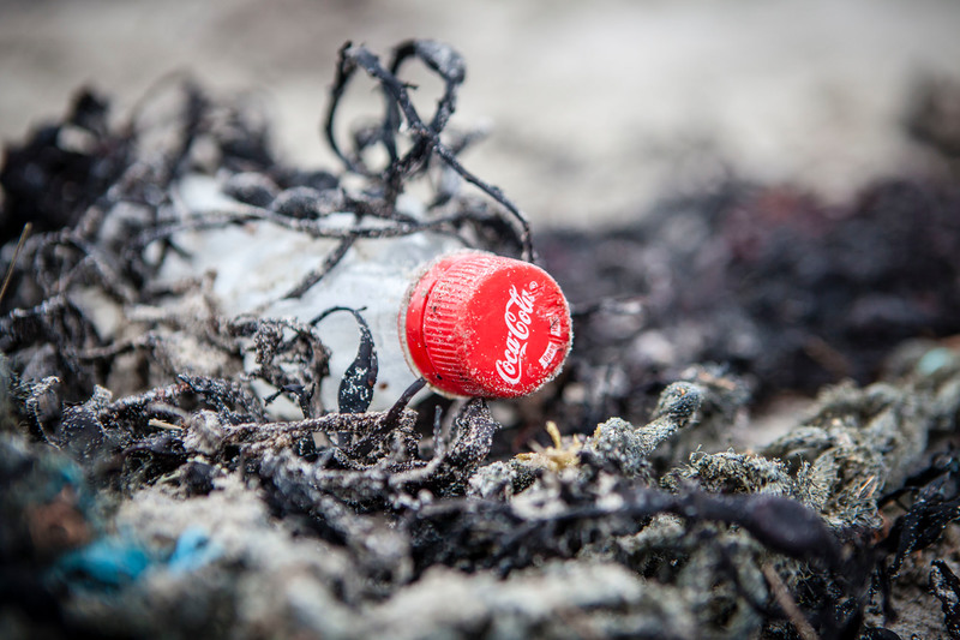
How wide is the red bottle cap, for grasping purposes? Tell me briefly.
The red bottle cap: about 3.0 centimeters.
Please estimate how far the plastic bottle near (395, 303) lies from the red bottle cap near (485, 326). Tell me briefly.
The distance is about 2.9 centimeters.
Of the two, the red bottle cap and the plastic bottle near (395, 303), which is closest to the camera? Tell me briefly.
I'd say the red bottle cap.
